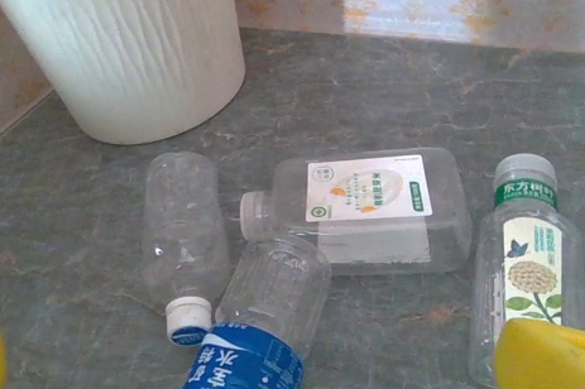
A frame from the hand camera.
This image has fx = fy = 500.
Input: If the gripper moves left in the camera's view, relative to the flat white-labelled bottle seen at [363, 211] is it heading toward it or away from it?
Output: Away from it
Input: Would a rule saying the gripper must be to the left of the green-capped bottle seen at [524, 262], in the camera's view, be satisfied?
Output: Yes
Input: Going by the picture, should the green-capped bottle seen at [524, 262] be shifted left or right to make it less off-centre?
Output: Left
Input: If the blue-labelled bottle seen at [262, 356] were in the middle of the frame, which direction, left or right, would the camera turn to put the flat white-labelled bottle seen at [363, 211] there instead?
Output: Right
